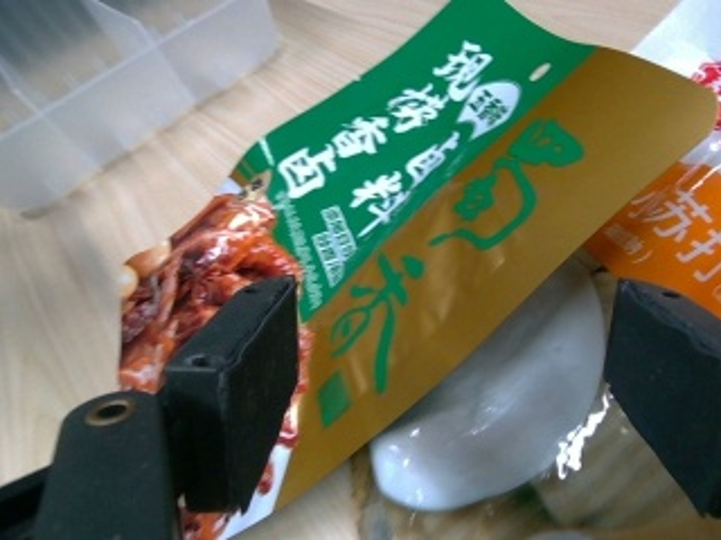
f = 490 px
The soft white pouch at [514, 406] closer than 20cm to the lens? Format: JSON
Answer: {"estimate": true}
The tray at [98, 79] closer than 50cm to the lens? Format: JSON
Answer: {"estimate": true}
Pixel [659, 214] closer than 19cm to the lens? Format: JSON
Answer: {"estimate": true}
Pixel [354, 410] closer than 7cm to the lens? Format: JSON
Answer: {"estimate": false}
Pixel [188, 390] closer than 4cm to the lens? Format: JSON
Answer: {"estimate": false}
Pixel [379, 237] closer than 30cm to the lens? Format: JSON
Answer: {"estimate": true}
